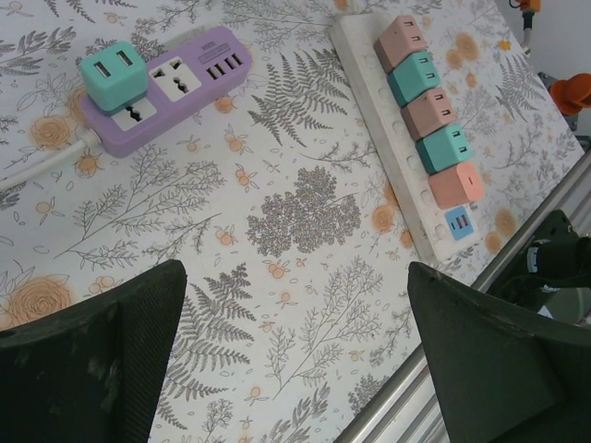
**Question:** What horizontal direction, left or right, takes the purple power strip to the teal plug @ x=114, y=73 in this picture?
**Answer:** Left

**Question:** With the gripper fingers opening to 0.069 meters, is the teal plug too wide to fit between them? Reply YES or NO.
**Answer:** NO

